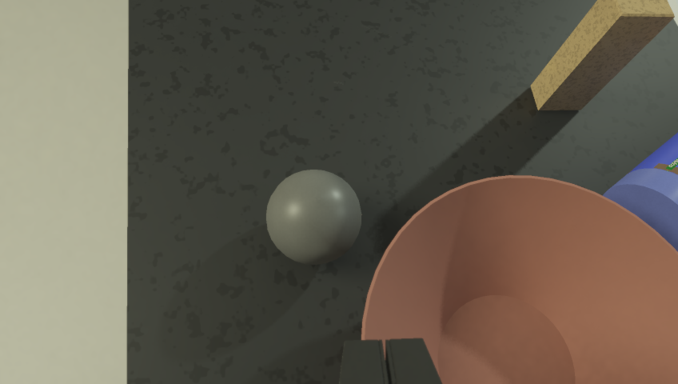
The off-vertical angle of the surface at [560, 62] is 0°.
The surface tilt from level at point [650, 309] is 48°.
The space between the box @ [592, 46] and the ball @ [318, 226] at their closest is 12.9 centimeters.
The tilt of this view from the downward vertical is 25°.
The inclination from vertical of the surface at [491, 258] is 44°.
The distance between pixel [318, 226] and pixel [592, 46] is 15.6 centimeters.
